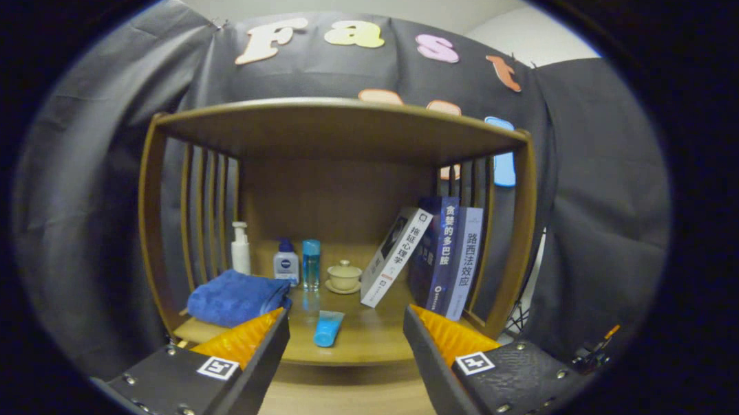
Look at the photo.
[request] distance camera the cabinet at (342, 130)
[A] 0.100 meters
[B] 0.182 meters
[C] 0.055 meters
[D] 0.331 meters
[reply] [D] 0.331 meters
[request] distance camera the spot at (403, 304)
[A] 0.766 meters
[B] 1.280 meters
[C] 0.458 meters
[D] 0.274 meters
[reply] [C] 0.458 meters
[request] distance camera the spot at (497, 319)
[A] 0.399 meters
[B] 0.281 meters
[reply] [B] 0.281 meters
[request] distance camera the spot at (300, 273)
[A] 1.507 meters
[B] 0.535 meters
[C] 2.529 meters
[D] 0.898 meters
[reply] [B] 0.535 meters
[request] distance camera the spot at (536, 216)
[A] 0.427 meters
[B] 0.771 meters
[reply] [B] 0.771 meters
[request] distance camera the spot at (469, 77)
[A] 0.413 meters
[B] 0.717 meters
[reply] [B] 0.717 meters
